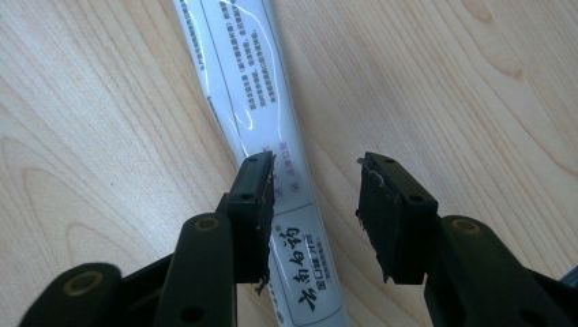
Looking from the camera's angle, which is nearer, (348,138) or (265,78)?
(265,78)

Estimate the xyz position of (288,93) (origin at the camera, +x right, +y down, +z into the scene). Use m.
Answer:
(0.000, -0.028, 0.121)

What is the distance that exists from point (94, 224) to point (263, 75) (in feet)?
0.326

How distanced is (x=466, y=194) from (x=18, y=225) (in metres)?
0.212

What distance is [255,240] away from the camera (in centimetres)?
7.3

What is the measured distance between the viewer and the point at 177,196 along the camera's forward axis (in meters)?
0.136

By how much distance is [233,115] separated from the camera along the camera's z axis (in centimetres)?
11.7

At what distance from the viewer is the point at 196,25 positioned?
11.8cm

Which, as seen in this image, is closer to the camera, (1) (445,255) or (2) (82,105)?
(1) (445,255)

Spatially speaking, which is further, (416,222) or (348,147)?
(348,147)

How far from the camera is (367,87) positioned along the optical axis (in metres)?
0.147

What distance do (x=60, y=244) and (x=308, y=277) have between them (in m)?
0.109

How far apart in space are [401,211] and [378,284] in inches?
3.64

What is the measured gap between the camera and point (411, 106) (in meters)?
0.150

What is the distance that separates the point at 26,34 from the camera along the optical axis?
0.126 metres

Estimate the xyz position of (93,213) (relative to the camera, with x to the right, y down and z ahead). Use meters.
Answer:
(-0.087, 0.022, 0.131)

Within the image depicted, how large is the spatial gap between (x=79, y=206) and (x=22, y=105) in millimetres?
49

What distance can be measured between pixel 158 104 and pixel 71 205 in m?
0.058

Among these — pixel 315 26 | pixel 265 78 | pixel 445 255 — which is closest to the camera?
pixel 445 255

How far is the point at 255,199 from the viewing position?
0.239 feet

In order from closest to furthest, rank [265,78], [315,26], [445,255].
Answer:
1. [445,255]
2. [265,78]
3. [315,26]

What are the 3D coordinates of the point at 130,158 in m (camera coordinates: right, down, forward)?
(-0.071, -0.002, 0.132)

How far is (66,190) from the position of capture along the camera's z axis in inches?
5.08
